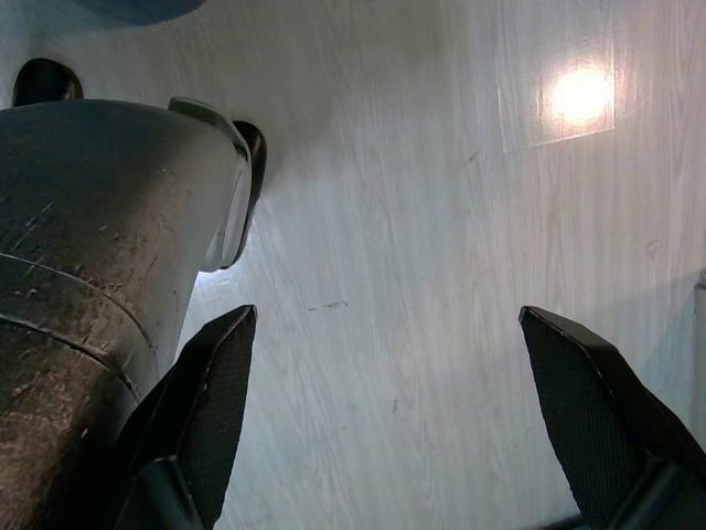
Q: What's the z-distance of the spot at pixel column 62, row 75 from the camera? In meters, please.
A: 0.491 m
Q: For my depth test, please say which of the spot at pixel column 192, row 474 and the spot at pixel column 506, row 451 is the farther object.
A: the spot at pixel column 506, row 451
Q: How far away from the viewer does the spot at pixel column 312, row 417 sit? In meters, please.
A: 0.702 m
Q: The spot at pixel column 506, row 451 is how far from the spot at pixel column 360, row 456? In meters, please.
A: 0.264 m
